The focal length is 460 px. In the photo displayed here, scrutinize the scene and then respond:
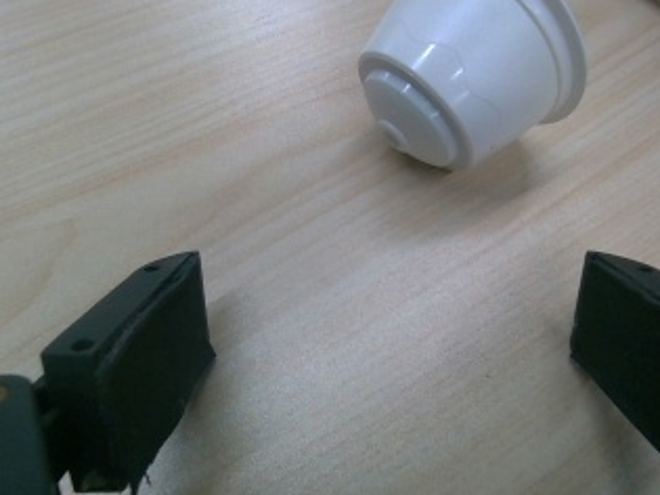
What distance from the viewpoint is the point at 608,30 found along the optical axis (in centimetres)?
15.6

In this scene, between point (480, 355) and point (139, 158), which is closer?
point (480, 355)

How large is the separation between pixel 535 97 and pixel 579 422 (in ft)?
0.242

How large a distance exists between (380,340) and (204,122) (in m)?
0.086

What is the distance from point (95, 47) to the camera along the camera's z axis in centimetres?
15.8

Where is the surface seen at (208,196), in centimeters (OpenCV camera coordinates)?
(-3.4, -1.4, 12.9)

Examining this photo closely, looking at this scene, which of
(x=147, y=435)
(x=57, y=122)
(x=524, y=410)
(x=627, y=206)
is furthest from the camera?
(x=57, y=122)

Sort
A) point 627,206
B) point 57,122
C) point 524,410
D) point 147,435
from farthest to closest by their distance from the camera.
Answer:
1. point 57,122
2. point 627,206
3. point 524,410
4. point 147,435

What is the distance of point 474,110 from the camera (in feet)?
0.326

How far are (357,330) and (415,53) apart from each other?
0.064m

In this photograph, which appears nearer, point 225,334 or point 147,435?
point 147,435

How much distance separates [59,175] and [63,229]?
19 millimetres

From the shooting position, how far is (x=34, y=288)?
117 millimetres

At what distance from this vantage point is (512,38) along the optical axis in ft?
0.313

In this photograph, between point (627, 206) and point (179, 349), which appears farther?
point (627, 206)

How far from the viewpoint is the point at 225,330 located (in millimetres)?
111

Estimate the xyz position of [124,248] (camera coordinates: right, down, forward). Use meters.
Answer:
(-0.054, 0.000, 0.122)

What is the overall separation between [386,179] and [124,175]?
76 millimetres

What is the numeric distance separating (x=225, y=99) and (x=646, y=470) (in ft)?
0.483

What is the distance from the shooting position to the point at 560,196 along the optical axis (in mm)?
125

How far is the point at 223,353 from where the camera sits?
108 mm

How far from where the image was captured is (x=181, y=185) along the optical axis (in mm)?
131

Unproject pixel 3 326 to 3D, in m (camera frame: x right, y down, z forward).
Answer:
(-0.080, 0.019, 0.113)
